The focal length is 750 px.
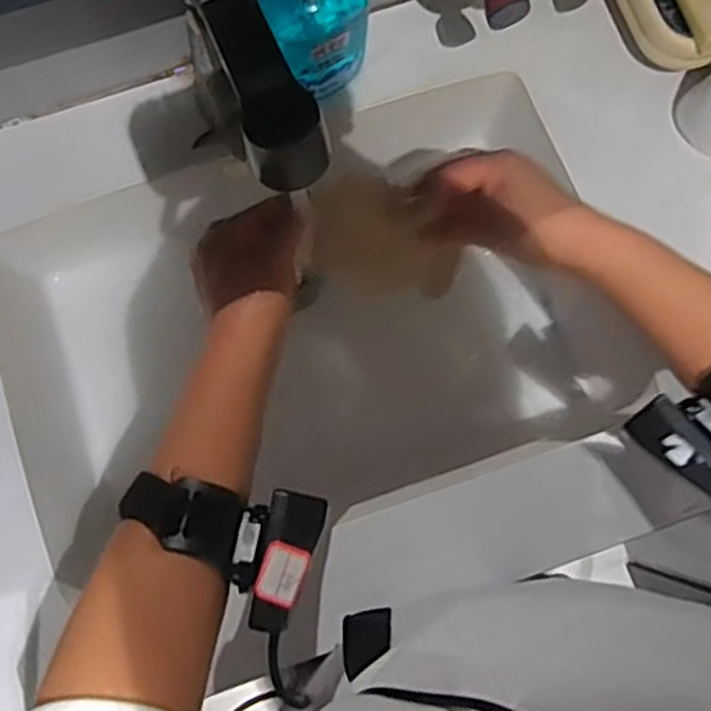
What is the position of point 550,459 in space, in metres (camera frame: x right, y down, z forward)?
(0.157, 0.081, 0.624)

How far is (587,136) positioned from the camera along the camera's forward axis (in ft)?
2.160

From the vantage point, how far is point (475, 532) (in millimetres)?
610

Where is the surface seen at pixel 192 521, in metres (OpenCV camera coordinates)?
(-0.082, 0.081, 0.377)

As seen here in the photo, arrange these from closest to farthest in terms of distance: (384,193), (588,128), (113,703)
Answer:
(113,703) → (384,193) → (588,128)

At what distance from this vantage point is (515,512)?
61.2 centimetres

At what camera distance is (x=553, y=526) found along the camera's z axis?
608 mm

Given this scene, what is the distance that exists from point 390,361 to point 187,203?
247mm

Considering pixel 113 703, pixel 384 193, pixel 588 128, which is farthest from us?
pixel 588 128

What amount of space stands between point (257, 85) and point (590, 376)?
0.461 metres

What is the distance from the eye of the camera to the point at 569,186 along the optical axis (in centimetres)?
66.0

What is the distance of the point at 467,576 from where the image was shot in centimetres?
60.3

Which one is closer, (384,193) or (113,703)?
(113,703)

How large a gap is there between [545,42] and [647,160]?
139 millimetres

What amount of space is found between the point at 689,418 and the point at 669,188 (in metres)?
0.315

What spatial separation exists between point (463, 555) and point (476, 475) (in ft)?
0.210

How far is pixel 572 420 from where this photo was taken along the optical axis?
0.717 m

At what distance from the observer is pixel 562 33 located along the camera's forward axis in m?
0.663

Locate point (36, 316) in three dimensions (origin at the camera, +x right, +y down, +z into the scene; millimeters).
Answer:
(-291, -38, 667)

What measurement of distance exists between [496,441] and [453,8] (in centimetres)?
40.1

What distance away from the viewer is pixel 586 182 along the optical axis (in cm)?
66.0
